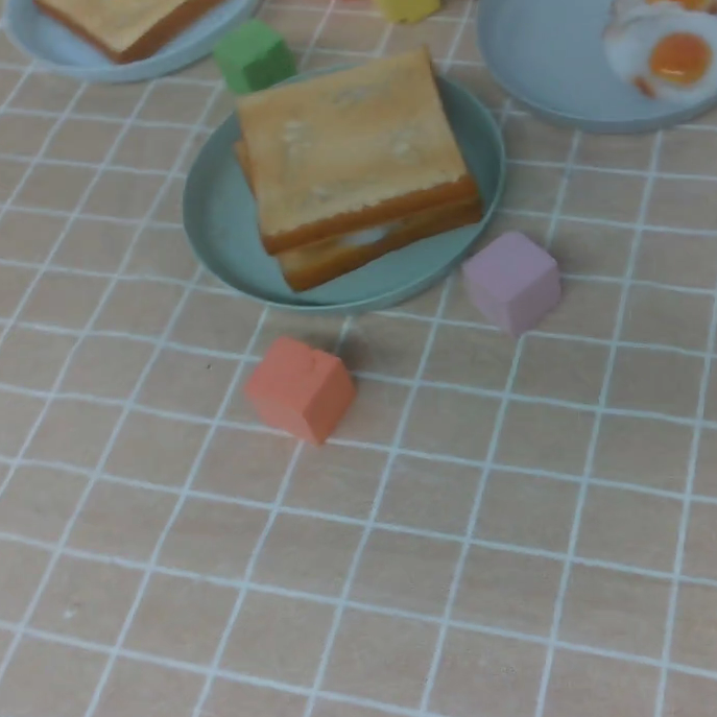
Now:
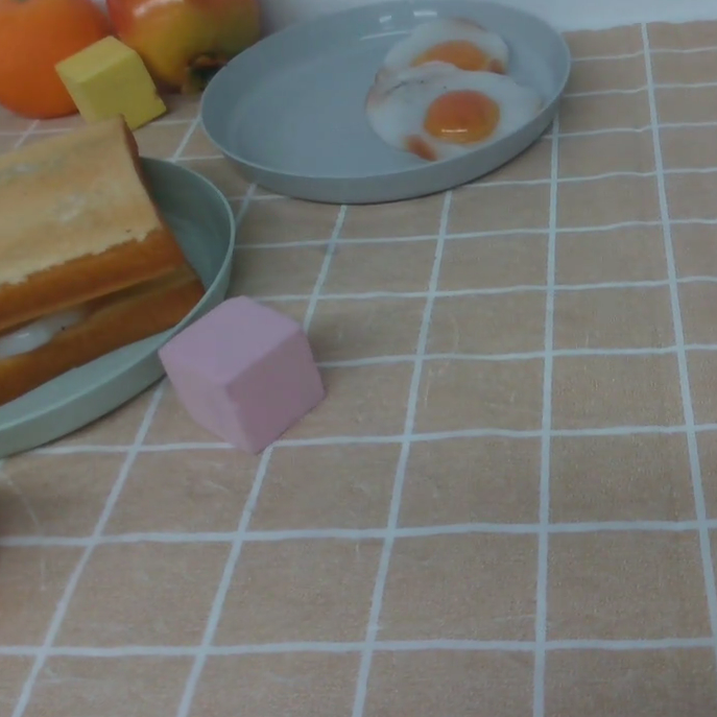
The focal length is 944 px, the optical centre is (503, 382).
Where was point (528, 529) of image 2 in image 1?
[688, 422]
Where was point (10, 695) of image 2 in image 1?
[378, 472]
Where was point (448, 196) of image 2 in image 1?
[659, 135]
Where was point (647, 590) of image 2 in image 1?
out of view
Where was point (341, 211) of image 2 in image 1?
[576, 136]
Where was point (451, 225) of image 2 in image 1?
[659, 164]
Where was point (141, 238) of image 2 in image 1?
[454, 180]
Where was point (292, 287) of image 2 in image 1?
[539, 205]
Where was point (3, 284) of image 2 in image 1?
[365, 205]
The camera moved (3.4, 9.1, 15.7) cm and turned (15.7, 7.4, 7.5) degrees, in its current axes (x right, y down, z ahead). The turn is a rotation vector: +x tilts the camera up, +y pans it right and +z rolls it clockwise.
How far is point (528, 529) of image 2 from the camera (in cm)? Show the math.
In image 1: (688, 422)
Lens distortion: small
With the camera's turn undone = (688, 422) rotated by (-15.7, -7.4, -7.5) degrees = (590, 670)
Parallax in y = 670 − 529 = 141 px
Pixels from centre = 670 − 382 = 288 px
Depth = (focal length × move down − pixels from centre × move ahead) ÷ parallax = (944 × 9.1 − 288 × 15.7) ÷ 141 = (8590.4 − 4521.6) ÷ 141 = 4068.8 ÷ 141 = 28.9 cm
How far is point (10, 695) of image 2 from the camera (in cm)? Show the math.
In image 1: (378, 472)
Lens distortion: small
With the camera's turn undone = (378, 472) rotated by (-15.7, -7.4, -7.5) degrees = (269, 779)
Parallax in x = 269 − 10 = 259 px
Pixels from centre = 269 − 503 = -234 px
Depth = (focal length × move right − pixels from centre × move ahead) ÷ parallax = (944 × 3.4 − (-234) × 15.7) ÷ 259 = (3209.6 − (-3673.8)) ÷ 259 = 6883.4 ÷ 259 = 26.6 cm
